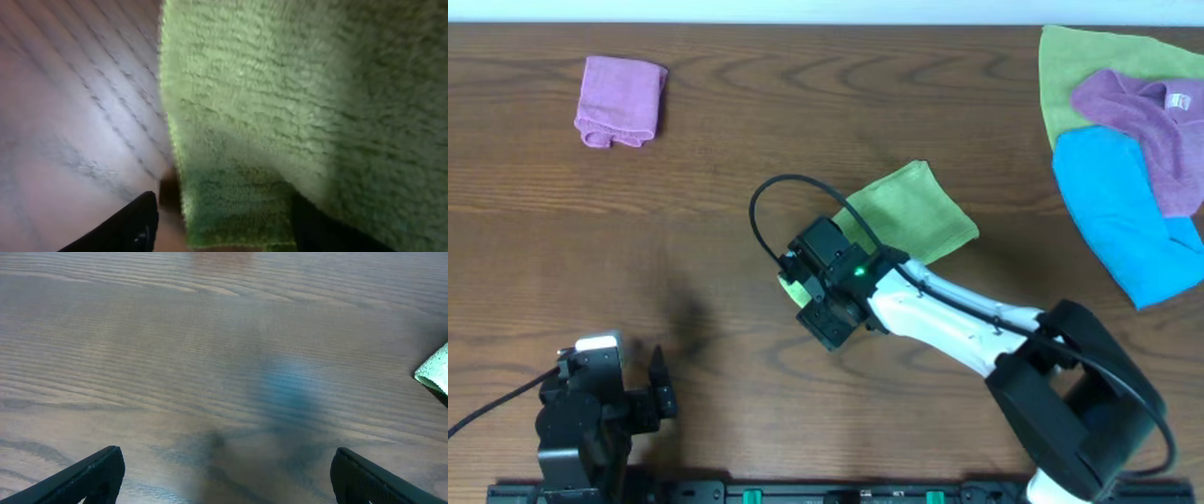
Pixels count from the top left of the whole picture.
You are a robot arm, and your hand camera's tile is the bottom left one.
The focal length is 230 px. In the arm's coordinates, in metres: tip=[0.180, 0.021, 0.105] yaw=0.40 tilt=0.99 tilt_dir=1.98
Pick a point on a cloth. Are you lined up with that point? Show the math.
Cloth: at (436, 367)
Spot straight below the gripper: (224, 486)
Offset right in the image ≈ 0.215 m
Offset up in the image ≈ 0.110 m
Image right, in the arm's axes = (cos(yaw), sin(yaw)) = (cos(0.40), sin(0.40)) = (0.921, 0.389)
Image up, in the arm's axes = (-sin(yaw), cos(yaw)) = (-0.389, 0.921)
Move = offset right × image right + offset up × image up = 0.215 × (0.921, 0.389) + 0.110 × (-0.389, 0.921) = (0.155, 0.185) m
Goal = tip + move = (0.180, 0.021) + (0.155, 0.185) = (0.335, 0.206) m
Length of the move = √(0.155² + 0.185²) = 0.241 m
Lined up (within 0.02 m)? 0.241 ≥ 0.02, so no
